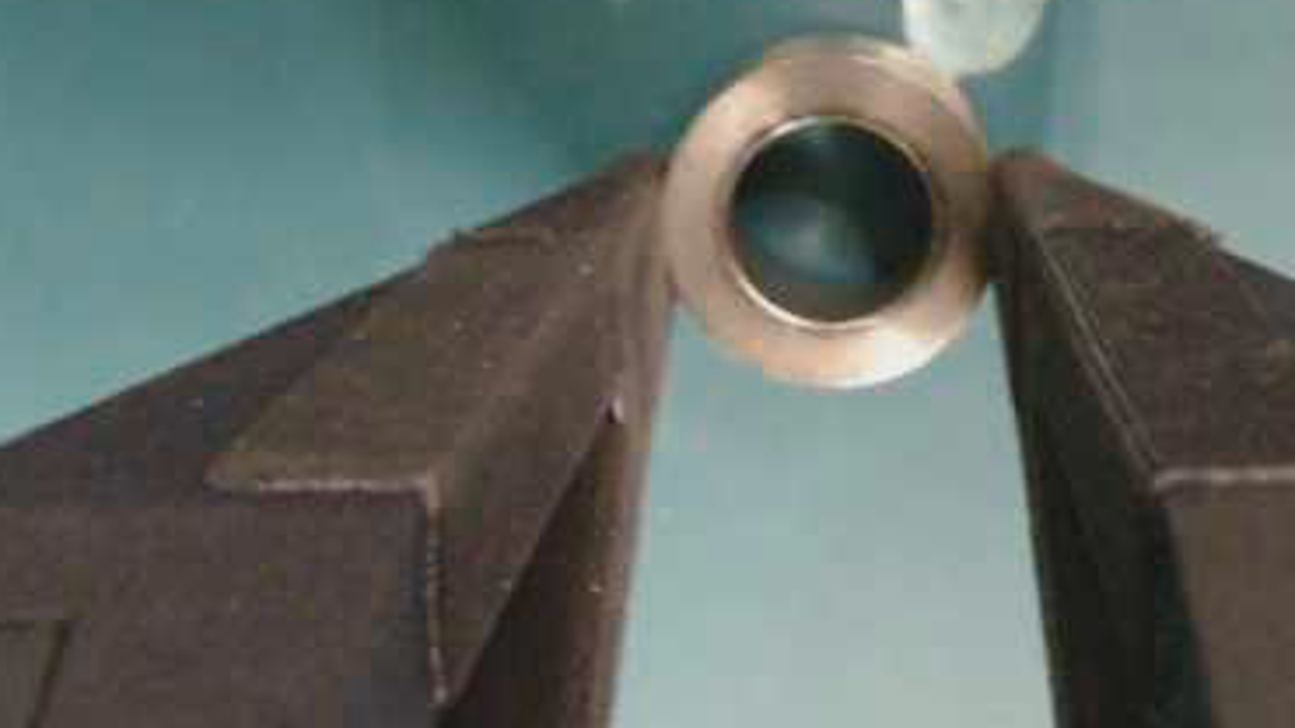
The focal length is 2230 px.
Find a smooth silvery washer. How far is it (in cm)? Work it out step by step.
Position in the image: (880, 89)
Opposite edges: (826, 36), (826, 383)
Apparent size = 383 - 36 = 347 px
True size ~ 2.6 cm
Distance = focal length * true size / apparent size = 2230 * 2.6 / 347 = 16.7 cm
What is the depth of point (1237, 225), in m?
0.17
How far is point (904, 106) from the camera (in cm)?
16.5
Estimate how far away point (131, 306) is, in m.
0.17
